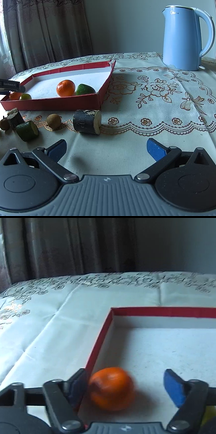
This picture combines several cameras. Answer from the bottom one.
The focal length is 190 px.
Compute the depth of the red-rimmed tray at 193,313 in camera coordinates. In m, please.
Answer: It's roughly 0.264 m from the lens.
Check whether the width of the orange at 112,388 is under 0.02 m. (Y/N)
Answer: N
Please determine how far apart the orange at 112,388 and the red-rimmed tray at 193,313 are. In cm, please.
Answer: Around 17.3 cm, point to point.
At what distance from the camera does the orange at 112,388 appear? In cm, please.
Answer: Approximately 15.6 cm.
